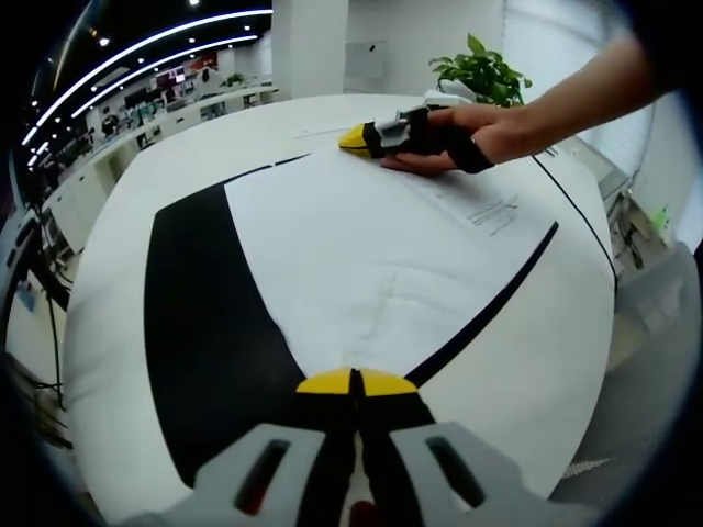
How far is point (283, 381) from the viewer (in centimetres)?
11.7

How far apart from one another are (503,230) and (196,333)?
11.50 inches

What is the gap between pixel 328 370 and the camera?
0.397 feet

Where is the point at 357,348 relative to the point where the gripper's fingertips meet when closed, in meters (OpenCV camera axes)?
(-0.001, -0.008, 0.015)

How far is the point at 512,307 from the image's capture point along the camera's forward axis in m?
0.154

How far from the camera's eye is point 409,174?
27.1cm

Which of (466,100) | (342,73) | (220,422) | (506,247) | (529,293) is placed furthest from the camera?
(342,73)

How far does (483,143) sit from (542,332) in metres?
0.187

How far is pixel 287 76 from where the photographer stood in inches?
76.60

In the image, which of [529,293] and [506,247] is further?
[506,247]

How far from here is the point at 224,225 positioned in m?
0.207

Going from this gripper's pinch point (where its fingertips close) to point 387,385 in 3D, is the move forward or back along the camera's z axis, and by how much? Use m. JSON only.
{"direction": "back", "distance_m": 0.024}

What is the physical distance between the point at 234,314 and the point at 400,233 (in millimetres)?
148

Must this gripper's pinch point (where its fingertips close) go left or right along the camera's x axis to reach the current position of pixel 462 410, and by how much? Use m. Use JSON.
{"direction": "right", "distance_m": 0.061}

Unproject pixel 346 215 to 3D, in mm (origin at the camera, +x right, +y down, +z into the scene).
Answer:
(-7, -44, 212)

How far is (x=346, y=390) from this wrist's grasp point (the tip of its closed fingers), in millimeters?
28

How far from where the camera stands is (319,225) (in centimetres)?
20.3

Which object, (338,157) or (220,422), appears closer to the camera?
(220,422)

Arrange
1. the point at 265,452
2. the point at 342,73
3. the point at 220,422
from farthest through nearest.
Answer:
1. the point at 342,73
2. the point at 220,422
3. the point at 265,452

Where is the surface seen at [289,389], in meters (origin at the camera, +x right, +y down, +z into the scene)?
(-0.036, 0.071, 0.114)

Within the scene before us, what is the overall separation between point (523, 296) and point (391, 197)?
0.537ft

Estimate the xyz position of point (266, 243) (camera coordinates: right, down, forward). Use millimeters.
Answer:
(-75, -17, 188)

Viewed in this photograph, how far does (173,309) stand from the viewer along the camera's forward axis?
0.140 m

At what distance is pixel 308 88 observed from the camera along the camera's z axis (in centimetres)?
215.0

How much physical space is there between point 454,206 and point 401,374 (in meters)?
0.182

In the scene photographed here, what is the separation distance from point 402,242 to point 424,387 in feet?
0.377

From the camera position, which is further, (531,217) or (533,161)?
(533,161)
